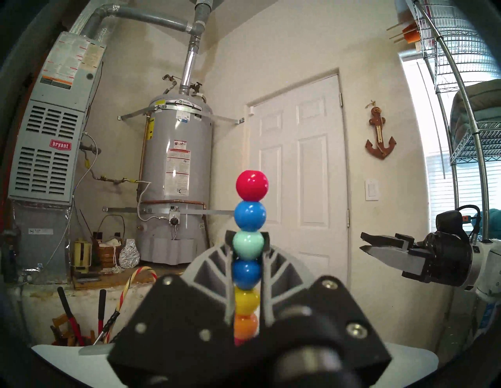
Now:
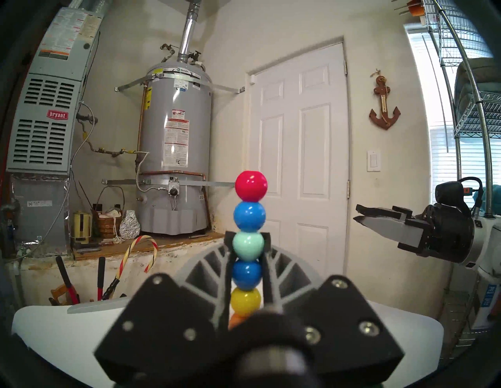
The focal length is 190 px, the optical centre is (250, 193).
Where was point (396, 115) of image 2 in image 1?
[392, 145]
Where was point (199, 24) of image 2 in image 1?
[200, 55]
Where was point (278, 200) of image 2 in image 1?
[278, 229]
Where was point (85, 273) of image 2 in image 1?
[85, 303]
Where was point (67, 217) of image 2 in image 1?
[67, 246]
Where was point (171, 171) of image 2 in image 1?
[172, 200]
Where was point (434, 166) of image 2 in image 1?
[432, 193]
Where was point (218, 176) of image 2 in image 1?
[218, 204]
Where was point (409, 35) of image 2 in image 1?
[403, 64]
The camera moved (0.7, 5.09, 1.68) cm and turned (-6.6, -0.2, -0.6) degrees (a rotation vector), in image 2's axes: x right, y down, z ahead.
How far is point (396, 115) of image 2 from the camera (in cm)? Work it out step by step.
Match in image 1: (392, 145)
Lens distortion: too large to triangulate
Depth ≈ 90.8 cm
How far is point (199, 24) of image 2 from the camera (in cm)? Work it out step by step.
Match in image 1: (200, 55)
Lens distortion: too large to triangulate
Depth ≈ 220.5 cm
